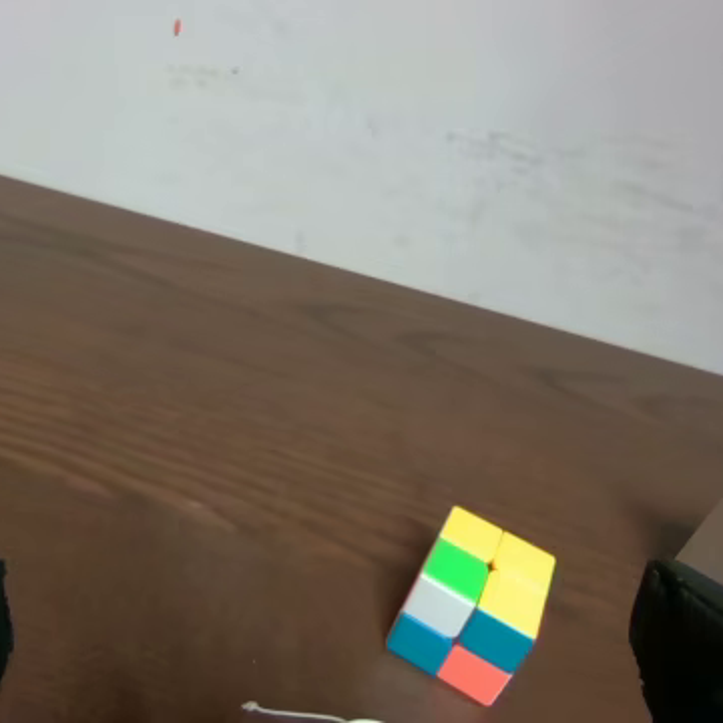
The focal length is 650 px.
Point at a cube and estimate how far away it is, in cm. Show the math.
Location: (464, 629)
Opposite edges: (440, 678), (513, 535)
Size in the image = √((513 − 440)² + (678 − 535)²) = 161 px
Real size ≈ 6.8 cm
Depth = focal length × real size / size in the image = 650 × 6.8 / 161 = 27.5 cm
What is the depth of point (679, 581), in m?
0.084
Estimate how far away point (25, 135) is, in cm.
60.6
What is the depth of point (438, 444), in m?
0.426
